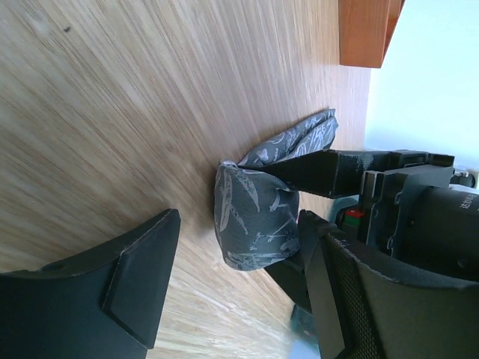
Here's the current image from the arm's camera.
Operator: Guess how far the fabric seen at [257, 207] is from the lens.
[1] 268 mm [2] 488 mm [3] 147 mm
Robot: [3]
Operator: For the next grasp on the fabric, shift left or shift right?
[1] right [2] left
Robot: [1]
